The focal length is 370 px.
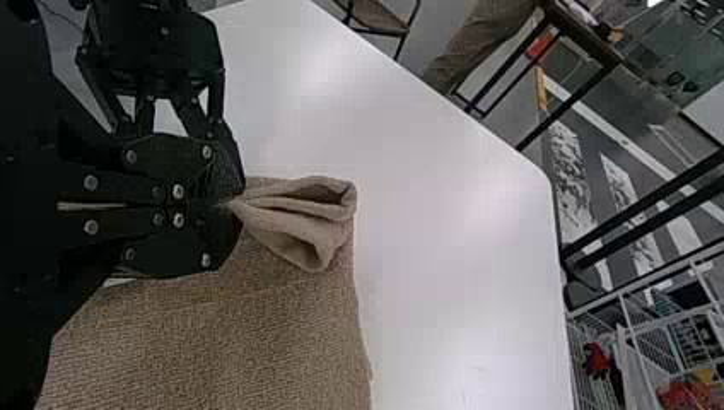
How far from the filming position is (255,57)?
0.479 meters

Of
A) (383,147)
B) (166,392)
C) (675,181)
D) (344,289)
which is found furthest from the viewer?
(675,181)

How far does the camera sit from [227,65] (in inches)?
17.34

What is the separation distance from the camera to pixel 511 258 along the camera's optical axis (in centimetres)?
48.0

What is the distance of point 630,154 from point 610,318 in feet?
11.399

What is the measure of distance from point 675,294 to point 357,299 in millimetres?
2541

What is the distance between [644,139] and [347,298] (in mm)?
6568

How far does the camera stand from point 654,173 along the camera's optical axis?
14.624 ft

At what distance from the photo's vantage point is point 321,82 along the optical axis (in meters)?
0.519

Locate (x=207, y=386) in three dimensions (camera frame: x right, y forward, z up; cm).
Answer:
(-10.2, 23.4, -11.7)

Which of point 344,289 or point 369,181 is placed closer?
point 344,289

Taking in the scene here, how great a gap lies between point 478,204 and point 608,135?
194.40 inches

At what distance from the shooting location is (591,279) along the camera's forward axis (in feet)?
6.977

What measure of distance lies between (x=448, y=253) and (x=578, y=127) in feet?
14.473

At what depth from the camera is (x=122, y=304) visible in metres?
0.232

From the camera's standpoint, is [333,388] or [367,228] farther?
[367,228]

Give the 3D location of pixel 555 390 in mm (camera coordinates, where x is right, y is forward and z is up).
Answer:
(192, 376, -191)

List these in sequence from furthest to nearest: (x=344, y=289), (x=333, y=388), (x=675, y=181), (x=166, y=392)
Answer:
1. (x=675, y=181)
2. (x=344, y=289)
3. (x=333, y=388)
4. (x=166, y=392)

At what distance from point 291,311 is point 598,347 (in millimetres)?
1682

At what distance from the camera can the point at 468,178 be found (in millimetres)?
551

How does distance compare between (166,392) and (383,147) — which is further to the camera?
(383,147)

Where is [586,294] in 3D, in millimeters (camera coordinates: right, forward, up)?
(1189, 2000, -496)

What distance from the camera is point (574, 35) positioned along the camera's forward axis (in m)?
1.385
